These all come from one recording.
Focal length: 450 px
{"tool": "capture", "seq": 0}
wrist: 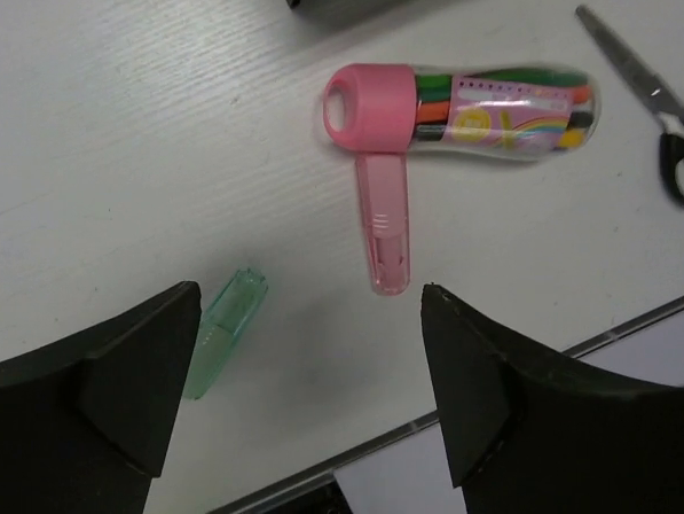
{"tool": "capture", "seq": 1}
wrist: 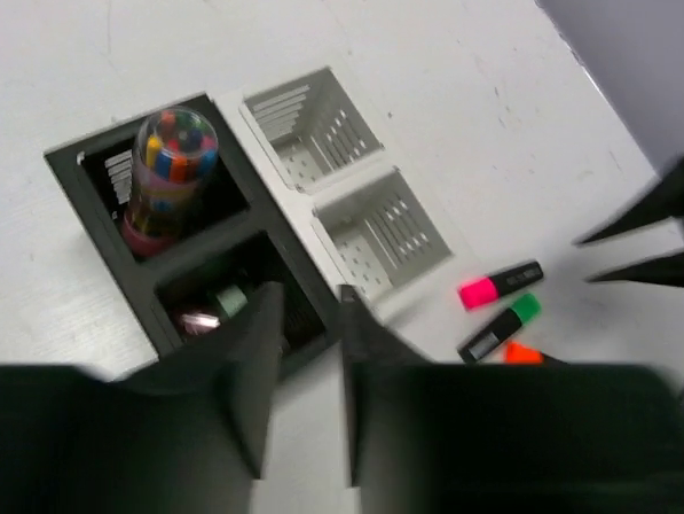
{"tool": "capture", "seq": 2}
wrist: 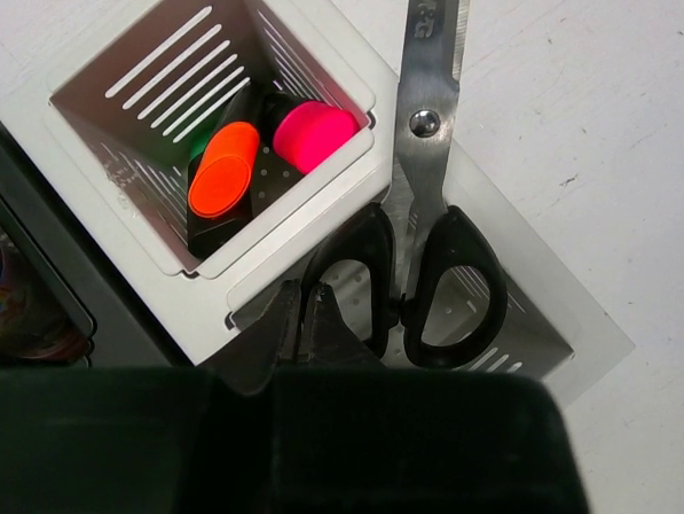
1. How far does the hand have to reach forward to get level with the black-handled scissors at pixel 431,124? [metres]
0.005 meters
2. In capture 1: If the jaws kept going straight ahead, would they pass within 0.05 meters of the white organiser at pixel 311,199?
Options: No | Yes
No
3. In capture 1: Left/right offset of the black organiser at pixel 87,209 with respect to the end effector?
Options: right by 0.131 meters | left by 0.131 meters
left by 0.131 meters
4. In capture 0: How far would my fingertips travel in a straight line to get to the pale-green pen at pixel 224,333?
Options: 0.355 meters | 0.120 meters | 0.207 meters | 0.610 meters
0.120 meters
